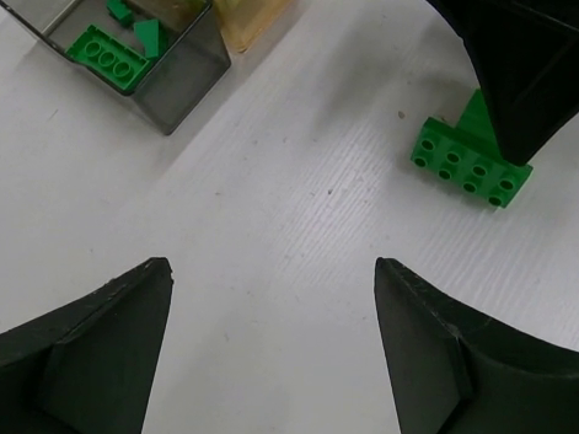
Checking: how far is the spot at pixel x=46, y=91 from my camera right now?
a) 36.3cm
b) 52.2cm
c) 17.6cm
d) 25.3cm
a)
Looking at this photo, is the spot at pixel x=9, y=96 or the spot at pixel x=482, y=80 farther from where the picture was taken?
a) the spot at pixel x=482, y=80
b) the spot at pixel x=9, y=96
b)
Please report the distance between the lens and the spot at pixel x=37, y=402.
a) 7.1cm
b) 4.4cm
a)
